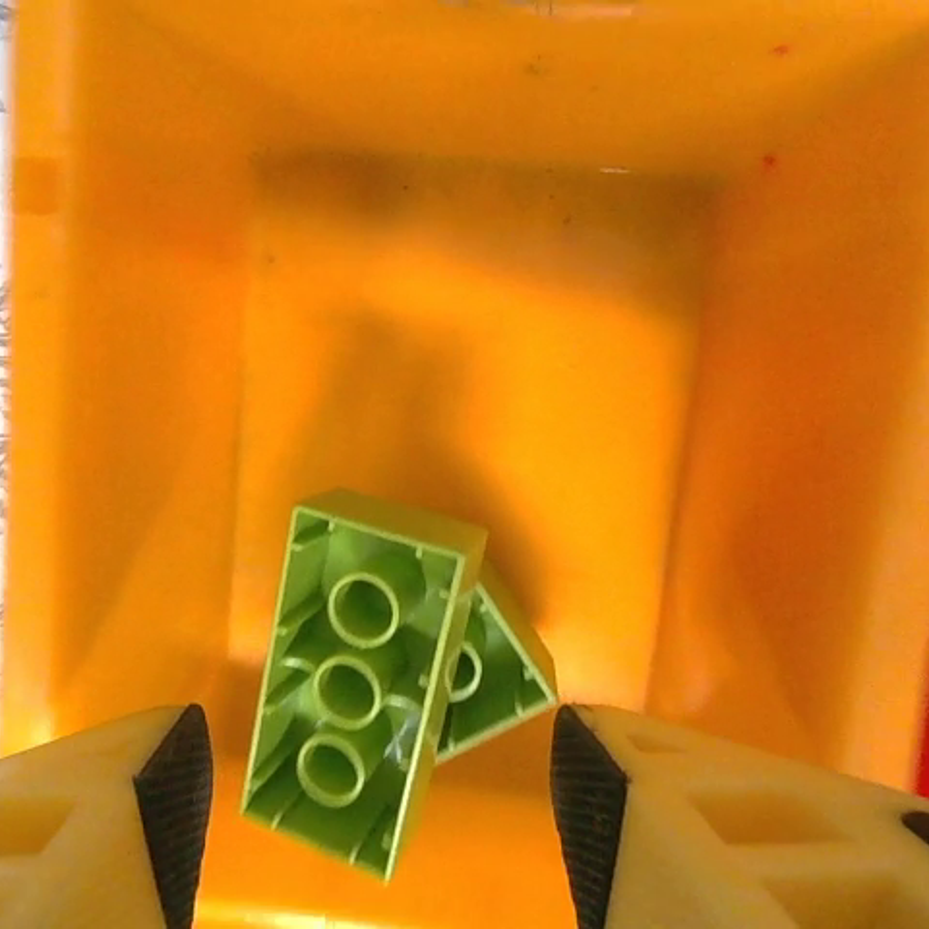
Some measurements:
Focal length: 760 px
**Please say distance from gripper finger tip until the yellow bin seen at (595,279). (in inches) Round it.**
Something like 4 in.

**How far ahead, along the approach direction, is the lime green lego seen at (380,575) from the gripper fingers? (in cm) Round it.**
Roughly 4 cm.

